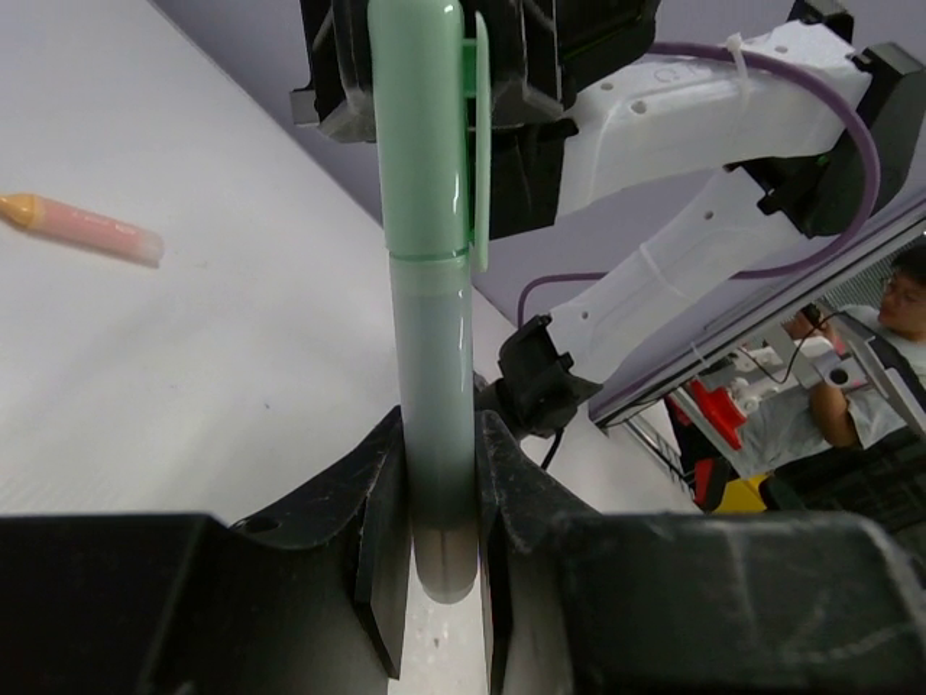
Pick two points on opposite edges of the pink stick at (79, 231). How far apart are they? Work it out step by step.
Physical size ≈ 2.4 cm
Edges: (75, 247), (86, 210)
Apparent size = √((86 − 75)² + (247 − 210)²) = 39 px
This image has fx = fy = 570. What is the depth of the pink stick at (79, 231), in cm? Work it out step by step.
Distance = focal length × physical size / apparent size = 570 × 2.4 / 39 = 35.1 cm
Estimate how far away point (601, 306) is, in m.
0.460
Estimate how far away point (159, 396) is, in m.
0.339
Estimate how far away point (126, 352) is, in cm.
33.8
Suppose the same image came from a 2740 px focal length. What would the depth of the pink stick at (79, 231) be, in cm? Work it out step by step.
Distance = focal length × physical size / apparent size = 2740 × 2.4 / 39 = 168.6 cm
